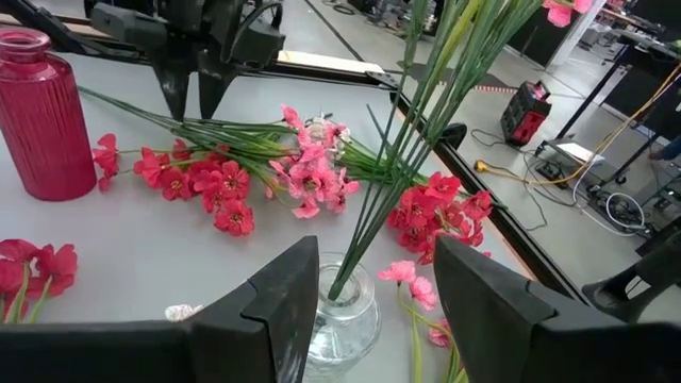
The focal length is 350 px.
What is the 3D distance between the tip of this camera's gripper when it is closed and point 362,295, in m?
0.095

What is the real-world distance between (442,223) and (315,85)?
383 millimetres

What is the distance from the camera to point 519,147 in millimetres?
3291

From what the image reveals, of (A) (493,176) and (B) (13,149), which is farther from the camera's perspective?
(A) (493,176)

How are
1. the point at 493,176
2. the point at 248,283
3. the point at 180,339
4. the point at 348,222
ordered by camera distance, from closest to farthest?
the point at 180,339 < the point at 248,283 < the point at 348,222 < the point at 493,176

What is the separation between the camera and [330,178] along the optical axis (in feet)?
1.161

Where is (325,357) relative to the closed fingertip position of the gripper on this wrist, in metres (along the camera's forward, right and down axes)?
(0.078, -0.021, 0.071)

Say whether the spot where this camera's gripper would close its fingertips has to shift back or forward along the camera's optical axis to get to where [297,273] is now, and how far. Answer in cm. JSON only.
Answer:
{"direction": "back", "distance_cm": 3.2}

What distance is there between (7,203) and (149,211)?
0.105 metres

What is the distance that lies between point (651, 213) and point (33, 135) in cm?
378.5

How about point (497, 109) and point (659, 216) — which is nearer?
point (659, 216)

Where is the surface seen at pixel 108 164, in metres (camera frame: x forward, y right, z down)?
(0.323, -0.222, -0.027)

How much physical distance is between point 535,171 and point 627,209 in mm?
777

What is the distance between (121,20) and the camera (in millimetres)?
262

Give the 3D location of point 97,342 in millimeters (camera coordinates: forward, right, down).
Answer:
(35, -25, 15)

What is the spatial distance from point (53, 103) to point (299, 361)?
29.1 cm

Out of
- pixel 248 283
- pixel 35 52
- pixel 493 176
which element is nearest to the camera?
pixel 248 283

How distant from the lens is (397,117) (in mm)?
619

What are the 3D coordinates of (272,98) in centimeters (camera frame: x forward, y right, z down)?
(53.7, -11.0, -14.8)

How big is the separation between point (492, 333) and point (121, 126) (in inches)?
17.42

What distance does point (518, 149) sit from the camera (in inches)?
127.44

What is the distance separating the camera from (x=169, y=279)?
0.905 ft

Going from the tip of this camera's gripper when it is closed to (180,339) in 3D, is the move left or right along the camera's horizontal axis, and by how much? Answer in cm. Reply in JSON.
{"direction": "left", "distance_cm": 2.7}

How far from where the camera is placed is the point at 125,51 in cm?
49.8

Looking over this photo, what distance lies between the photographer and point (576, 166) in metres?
3.088

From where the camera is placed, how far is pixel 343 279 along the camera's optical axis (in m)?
0.183

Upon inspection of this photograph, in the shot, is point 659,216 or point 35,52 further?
point 659,216
